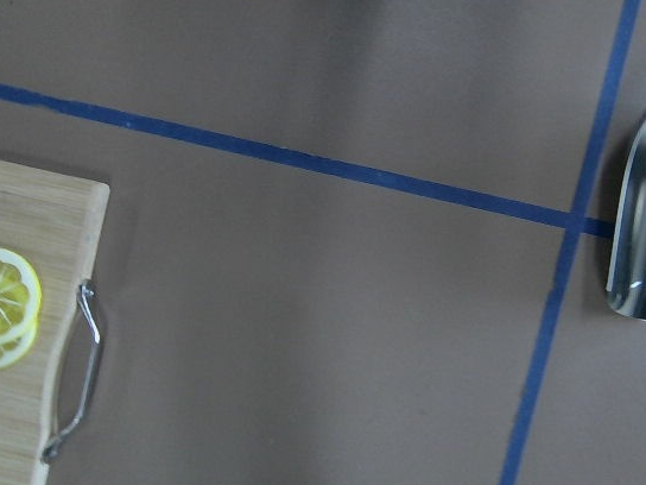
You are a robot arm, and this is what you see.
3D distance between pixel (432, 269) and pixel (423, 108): 0.101 meters
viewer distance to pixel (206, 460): 0.354 meters
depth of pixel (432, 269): 0.345 meters
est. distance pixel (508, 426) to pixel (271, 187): 0.213 meters
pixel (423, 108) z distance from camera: 0.342 meters
